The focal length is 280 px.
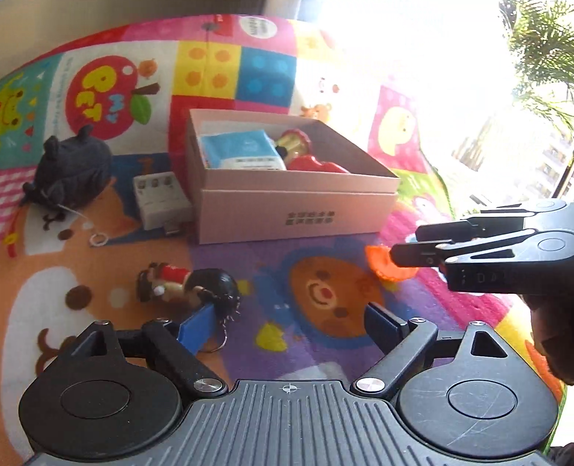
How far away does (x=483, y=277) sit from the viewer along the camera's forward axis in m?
0.114

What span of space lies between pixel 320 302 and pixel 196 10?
1.278 meters

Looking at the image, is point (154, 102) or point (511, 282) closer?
point (511, 282)

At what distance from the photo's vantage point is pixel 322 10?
0.654m

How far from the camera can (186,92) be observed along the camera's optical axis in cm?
35.3

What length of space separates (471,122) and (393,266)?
70.36 inches

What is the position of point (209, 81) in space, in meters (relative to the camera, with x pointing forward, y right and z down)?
(0.362, -0.118, -0.231)

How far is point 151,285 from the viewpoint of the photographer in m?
0.159

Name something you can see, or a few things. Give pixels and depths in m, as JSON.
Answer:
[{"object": "pink box", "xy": [294, 212], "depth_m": 0.236}, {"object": "white charger", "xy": [160, 198], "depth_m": 0.237}, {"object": "small doll keychain", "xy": [188, 285], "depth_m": 0.155}, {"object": "dark grey knitted toy", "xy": [71, 169], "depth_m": 0.185}]

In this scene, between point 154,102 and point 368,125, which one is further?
point 368,125

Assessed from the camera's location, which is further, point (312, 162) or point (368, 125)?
point (368, 125)

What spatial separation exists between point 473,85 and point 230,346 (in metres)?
2.018

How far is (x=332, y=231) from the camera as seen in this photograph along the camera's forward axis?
270 millimetres

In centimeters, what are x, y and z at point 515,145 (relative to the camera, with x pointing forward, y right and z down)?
(133.1, 157.3, -61.4)

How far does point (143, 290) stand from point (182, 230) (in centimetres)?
8.4

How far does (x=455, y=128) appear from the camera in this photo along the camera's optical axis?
1506 mm

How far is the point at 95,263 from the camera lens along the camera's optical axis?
7.04 inches

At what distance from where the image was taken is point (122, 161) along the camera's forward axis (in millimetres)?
315
